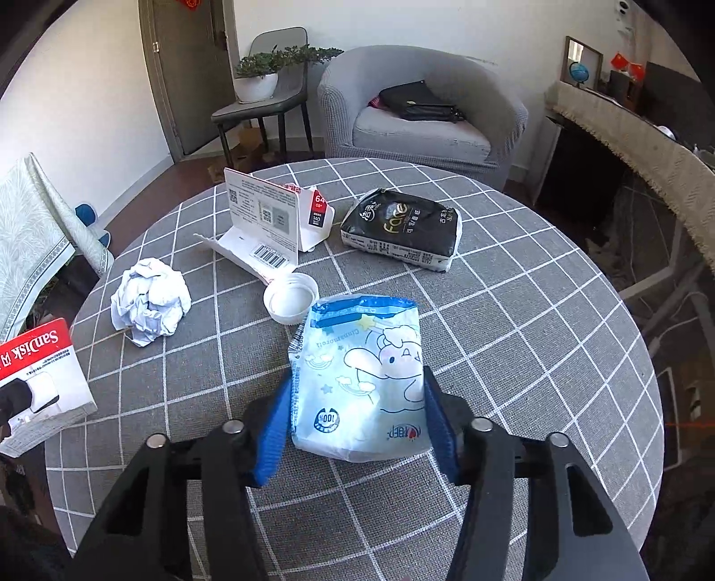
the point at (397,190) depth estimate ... 0.23 metres.
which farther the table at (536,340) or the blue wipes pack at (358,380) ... The table.
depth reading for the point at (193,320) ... 0.15 metres.
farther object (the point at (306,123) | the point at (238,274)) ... The point at (306,123).
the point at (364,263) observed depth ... 0.17 metres.
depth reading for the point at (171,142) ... 1.58 metres.
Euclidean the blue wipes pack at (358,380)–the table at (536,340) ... 0.11 metres.
